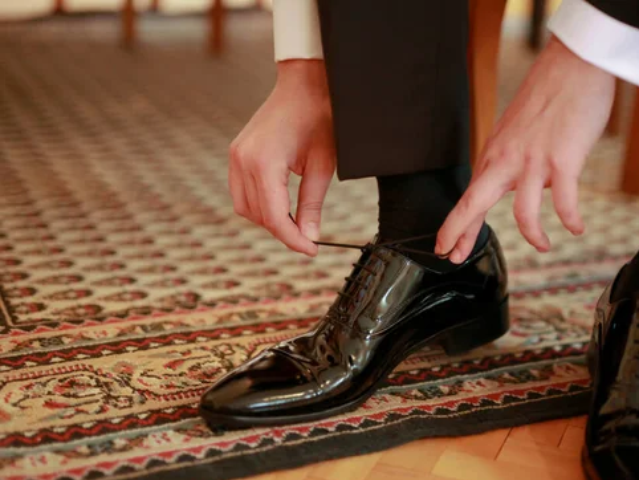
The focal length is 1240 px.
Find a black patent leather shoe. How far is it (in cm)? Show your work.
Position in the image: (366, 337)
Endpoints: (207, 419), (504, 265)
Size in pixels = √((504 − 207)² + (419 − 265)²) = 335 px
Physical size ≈ 26.4 cm
Distance = focal length × physical size / size in pixels = 1240 × 26.4 / 335 = 97.7 cm
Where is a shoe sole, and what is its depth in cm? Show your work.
Position in the image: (446, 340)
Endpoints: (212, 427), (509, 321)
Size in pixels = √((509 − 212)² + (427 − 321)²) = 315 px
Physical size ≈ 27.1 cm
Distance = focal length × physical size / size in pixels = 1240 × 27.1 / 315 = 106.7 cm
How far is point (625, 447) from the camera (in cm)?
87.5
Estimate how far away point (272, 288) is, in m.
1.255
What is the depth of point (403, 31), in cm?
93.9
